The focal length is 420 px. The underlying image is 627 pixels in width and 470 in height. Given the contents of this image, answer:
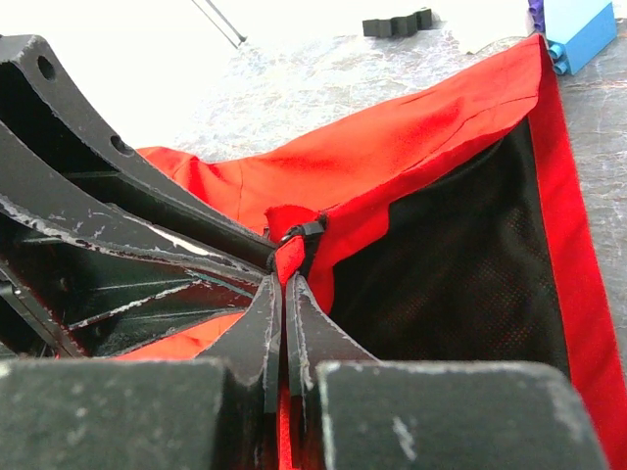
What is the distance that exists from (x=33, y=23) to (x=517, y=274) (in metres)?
0.746

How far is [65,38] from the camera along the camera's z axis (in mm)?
652

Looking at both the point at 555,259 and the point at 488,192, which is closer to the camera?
the point at 555,259

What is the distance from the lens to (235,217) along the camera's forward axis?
0.457m

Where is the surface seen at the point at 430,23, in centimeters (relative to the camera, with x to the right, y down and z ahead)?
(12.3, -22.3, 45.2)

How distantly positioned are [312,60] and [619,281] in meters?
0.451

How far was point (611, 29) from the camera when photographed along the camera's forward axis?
12.13 inches

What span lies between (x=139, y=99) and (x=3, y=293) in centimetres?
71.3

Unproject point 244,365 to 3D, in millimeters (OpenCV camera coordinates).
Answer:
(-12, 23, 73)

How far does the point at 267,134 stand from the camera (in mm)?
541

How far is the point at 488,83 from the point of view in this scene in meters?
0.296

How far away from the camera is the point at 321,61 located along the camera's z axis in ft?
1.806

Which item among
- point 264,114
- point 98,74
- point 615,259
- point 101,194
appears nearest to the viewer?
point 101,194

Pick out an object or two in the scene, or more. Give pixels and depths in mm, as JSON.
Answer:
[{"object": "jacket", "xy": [464, 127], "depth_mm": 275}]

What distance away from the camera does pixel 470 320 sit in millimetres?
274

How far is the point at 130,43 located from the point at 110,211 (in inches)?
28.04

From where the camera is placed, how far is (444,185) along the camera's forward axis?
0.321 meters

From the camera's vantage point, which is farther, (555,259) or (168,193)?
(555,259)
